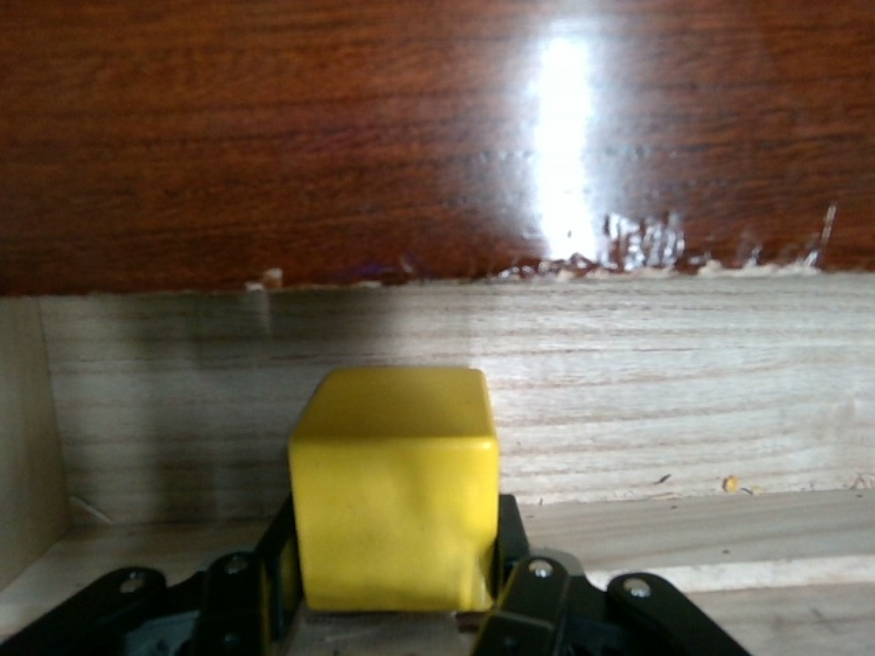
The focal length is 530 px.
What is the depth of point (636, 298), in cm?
17.9
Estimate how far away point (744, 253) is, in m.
0.088
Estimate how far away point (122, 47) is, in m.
0.078
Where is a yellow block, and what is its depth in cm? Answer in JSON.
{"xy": [393, 450], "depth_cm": 12.2}
